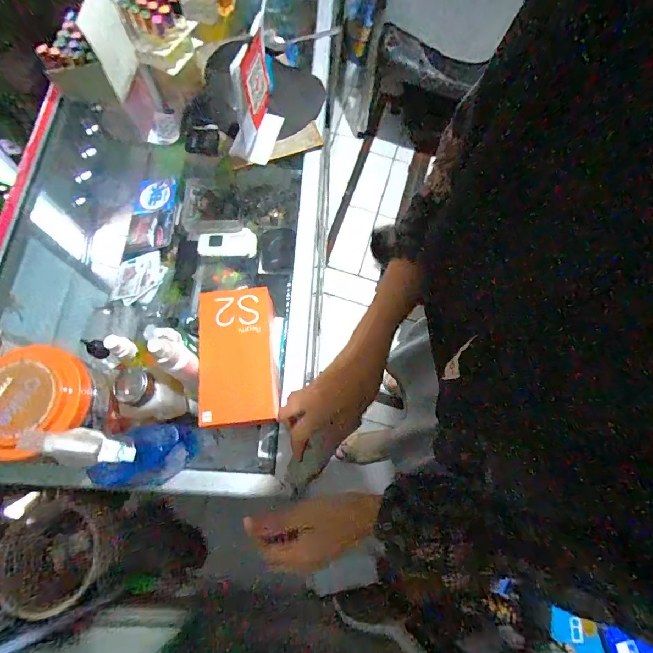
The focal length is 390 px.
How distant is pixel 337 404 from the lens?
0.429 meters

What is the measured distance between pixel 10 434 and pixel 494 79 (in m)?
1.717

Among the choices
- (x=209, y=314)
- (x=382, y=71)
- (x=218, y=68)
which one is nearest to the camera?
(x=209, y=314)

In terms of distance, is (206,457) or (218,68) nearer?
(206,457)

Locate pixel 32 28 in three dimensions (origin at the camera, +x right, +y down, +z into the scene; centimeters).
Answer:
(-74.5, -75.5, 98.9)

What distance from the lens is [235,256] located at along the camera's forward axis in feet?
2.419

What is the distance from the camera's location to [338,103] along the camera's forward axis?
5.846 feet

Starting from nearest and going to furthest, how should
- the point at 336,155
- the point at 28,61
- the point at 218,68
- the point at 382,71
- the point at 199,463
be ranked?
1. the point at 199,463
2. the point at 218,68
3. the point at 28,61
4. the point at 382,71
5. the point at 336,155

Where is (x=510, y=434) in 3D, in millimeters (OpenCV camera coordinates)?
(229, 134, 486)

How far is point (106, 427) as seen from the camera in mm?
441

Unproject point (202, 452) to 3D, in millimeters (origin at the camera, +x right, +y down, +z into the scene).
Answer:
(-185, 186, 580)

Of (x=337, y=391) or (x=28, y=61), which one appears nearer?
(x=337, y=391)

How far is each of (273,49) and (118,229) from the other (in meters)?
1.178

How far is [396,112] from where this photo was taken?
5.649ft

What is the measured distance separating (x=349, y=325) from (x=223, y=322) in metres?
1.070

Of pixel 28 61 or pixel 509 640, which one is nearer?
pixel 509 640

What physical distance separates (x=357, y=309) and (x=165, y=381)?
3.730ft

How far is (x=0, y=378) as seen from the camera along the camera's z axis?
37.5 centimetres

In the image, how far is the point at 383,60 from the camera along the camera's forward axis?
1537mm

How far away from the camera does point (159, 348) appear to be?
1.320ft

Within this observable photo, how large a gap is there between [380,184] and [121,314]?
124.0cm

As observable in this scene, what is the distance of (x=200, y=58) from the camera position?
71.2 cm

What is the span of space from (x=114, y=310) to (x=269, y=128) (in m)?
0.515
